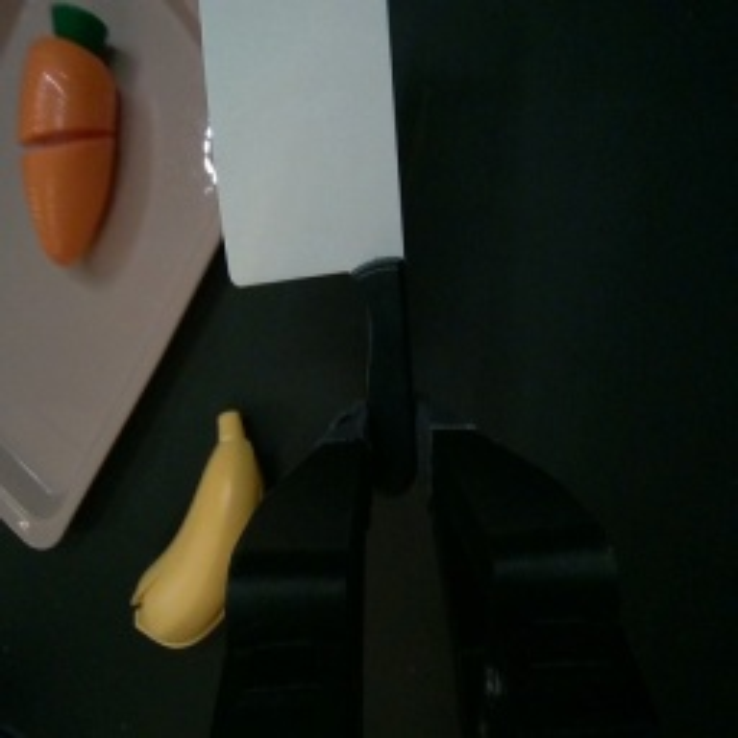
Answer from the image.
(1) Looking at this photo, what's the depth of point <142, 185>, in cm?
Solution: 21.6
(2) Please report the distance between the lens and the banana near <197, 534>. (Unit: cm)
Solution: 19.2
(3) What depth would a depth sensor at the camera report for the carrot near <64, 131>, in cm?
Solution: 18.5
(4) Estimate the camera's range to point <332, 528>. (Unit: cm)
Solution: 7.9
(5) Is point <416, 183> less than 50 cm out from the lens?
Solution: Yes
